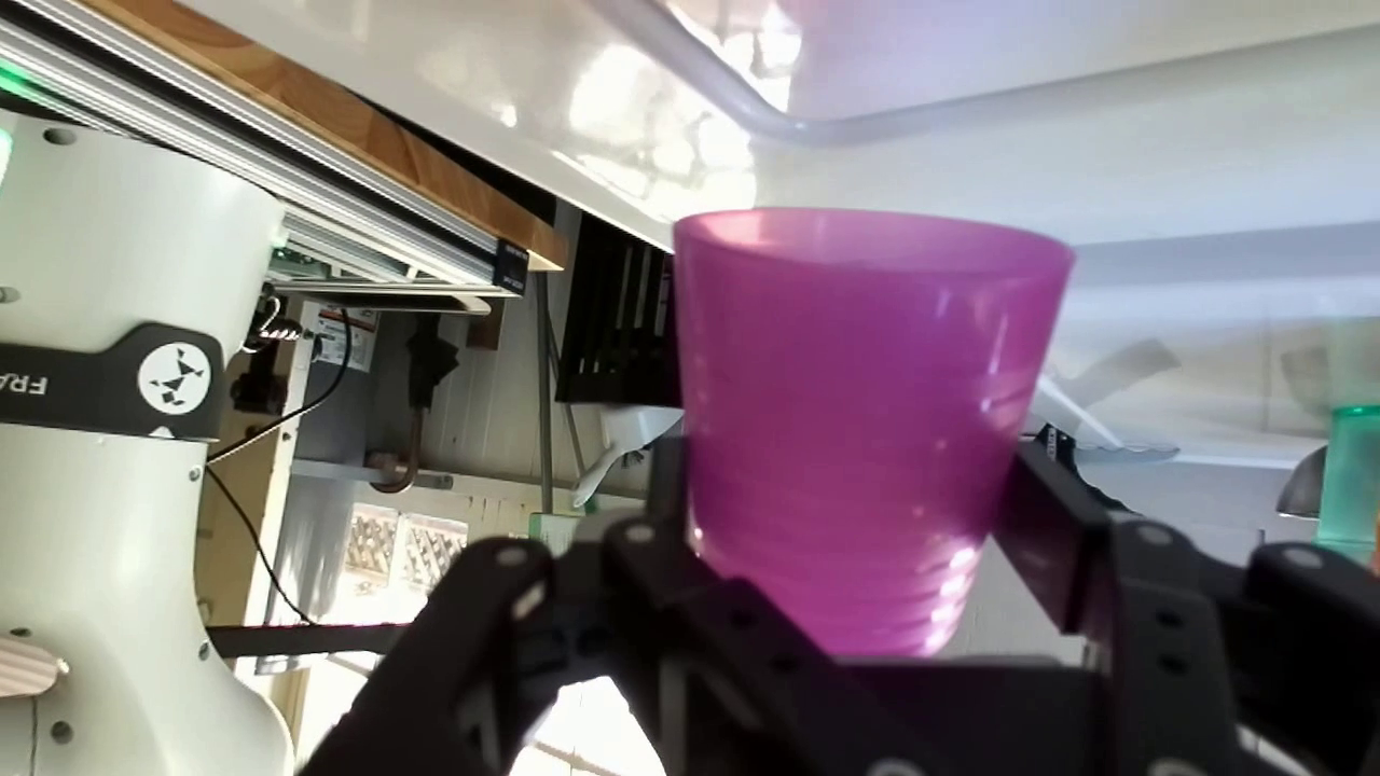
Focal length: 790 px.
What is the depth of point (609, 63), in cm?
17.1
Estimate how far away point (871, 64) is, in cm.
16.0
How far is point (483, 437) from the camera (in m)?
1.991
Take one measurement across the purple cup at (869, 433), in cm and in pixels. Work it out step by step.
True size ≈ 6.1 cm
Edge pixels: (687, 424), (1015, 441)
Size in the image = √((1015 - 687)² + (441 - 424)²) = 328 px
